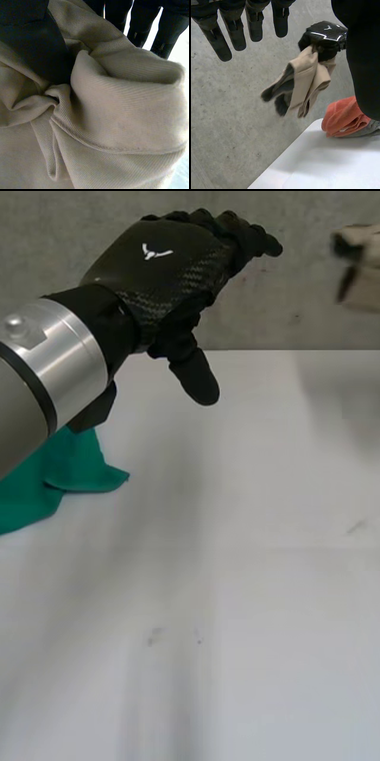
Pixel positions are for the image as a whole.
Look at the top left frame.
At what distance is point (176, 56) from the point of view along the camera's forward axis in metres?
0.633

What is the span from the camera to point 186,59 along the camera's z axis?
63.6 centimetres

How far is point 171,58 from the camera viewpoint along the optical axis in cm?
62.6

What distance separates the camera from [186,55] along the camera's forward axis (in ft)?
2.112

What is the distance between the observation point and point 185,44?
66.4 cm

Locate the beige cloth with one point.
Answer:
[120, 110]
